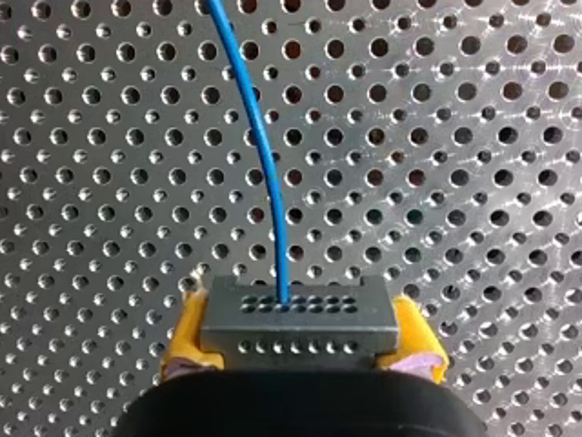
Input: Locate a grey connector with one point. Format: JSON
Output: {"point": [299, 317]}
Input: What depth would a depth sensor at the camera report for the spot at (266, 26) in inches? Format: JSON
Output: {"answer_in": 10.2}
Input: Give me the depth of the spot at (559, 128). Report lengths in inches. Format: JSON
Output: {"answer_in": 10.0}
